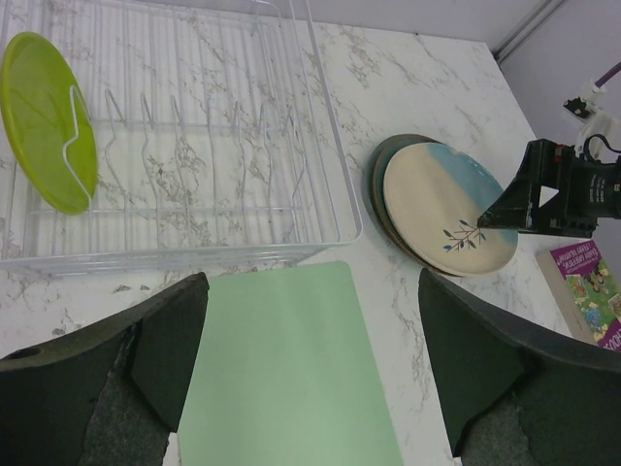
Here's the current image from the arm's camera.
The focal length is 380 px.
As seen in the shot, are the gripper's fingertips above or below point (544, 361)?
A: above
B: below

A

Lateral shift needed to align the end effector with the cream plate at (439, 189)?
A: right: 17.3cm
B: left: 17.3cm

A

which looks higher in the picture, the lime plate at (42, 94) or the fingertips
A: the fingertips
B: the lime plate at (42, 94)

B

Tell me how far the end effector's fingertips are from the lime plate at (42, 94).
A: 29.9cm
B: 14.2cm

A

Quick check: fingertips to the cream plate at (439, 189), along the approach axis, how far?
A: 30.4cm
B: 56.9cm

A

